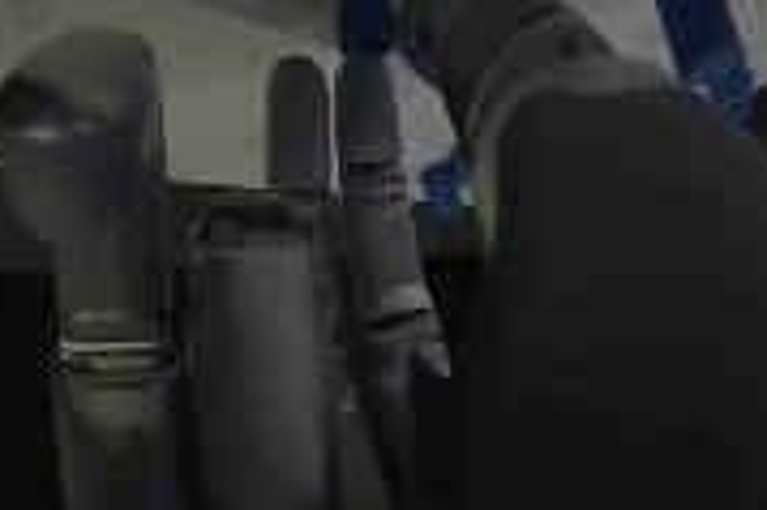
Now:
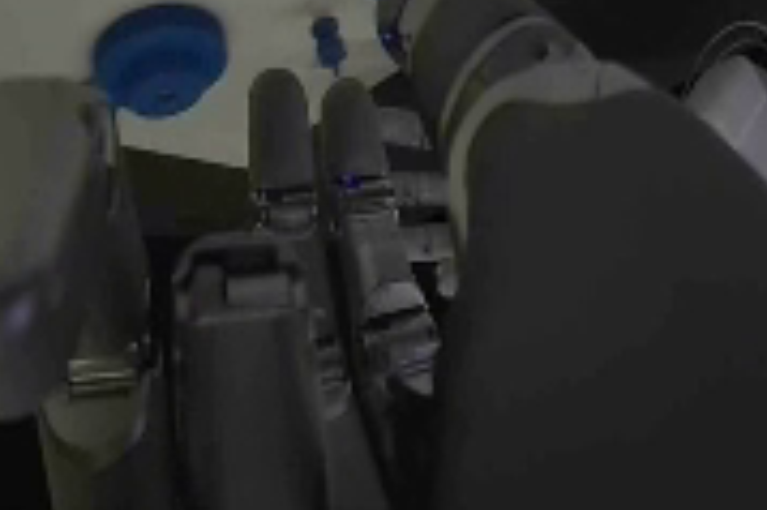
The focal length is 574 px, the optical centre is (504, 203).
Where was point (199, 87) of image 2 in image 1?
hidden
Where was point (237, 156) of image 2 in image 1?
hidden
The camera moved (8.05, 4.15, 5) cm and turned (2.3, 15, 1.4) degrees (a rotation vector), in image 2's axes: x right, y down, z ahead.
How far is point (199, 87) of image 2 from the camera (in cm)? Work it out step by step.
Match in image 1: hidden, so can't triangulate
Depth by eye: about 23.2 cm
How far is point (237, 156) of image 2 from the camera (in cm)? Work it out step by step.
Match in image 1: hidden, so can't triangulate
Depth by eye: about 35.1 cm
